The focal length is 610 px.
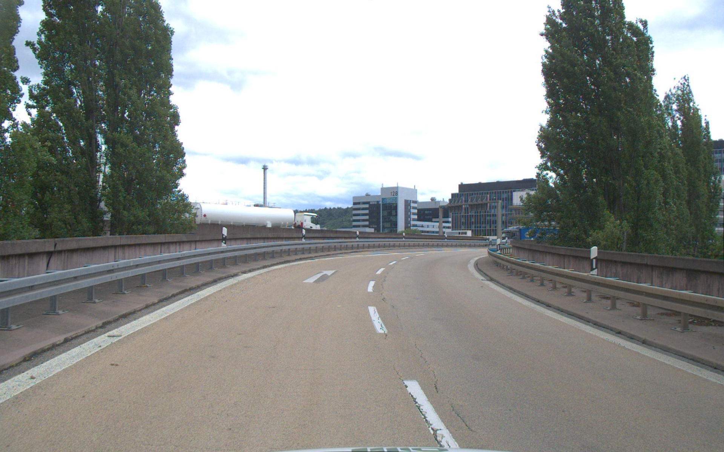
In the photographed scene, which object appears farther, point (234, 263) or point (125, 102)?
point (125, 102)

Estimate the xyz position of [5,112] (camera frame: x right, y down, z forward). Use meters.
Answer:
(-13.38, -3.87, 22.46)

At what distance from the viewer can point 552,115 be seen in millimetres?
27243

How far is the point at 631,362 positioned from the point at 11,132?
23.5m

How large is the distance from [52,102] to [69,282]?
76.9 feet

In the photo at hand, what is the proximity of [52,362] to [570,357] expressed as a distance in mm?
6065

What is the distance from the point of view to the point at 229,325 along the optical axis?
918 cm

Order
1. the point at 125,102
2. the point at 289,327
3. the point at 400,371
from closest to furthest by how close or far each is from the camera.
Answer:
1. the point at 400,371
2. the point at 289,327
3. the point at 125,102

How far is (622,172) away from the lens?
88.7ft

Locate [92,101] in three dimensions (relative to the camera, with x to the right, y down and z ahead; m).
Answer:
(-13.12, -5.47, 28.99)

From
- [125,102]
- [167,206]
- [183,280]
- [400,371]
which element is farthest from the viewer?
[167,206]

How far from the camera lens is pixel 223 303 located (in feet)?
37.8

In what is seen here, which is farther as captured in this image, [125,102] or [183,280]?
[125,102]

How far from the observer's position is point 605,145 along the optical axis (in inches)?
1023

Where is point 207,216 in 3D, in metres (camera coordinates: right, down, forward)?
(-16.55, -0.55, 62.86)

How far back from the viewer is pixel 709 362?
7724 mm

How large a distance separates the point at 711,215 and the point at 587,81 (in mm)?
46432

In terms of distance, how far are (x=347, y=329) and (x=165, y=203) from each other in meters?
23.7

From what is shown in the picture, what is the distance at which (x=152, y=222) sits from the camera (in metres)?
30.1

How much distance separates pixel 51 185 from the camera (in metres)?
27.7

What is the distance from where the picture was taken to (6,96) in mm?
23445

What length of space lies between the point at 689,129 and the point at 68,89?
52.1 m

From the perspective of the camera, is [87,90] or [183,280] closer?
[183,280]
